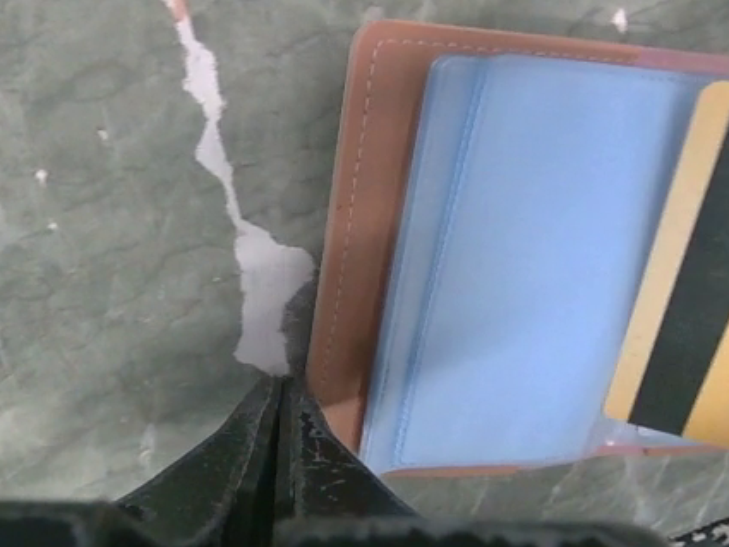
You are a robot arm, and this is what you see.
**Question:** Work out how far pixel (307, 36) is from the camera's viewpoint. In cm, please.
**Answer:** 12.2 cm

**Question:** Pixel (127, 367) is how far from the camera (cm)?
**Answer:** 13.6 cm

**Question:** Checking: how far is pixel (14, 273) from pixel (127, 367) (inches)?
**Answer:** 1.2 in

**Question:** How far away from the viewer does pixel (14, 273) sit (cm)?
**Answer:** 12.1 cm

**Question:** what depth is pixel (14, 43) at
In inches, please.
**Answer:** 4.2 in

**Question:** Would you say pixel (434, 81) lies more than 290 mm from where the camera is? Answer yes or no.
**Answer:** no

